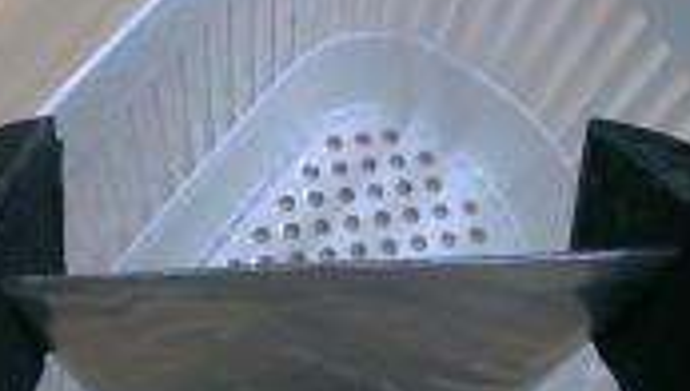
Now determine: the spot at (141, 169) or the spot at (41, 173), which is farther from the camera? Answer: the spot at (141, 169)
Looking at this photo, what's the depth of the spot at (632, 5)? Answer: 7 inches
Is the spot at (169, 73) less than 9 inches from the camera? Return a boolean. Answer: true
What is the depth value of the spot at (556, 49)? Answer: 8 inches
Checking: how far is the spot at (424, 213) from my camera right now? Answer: 10 inches
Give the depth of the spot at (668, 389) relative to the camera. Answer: 3 inches
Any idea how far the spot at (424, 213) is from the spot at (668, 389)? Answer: 6 inches
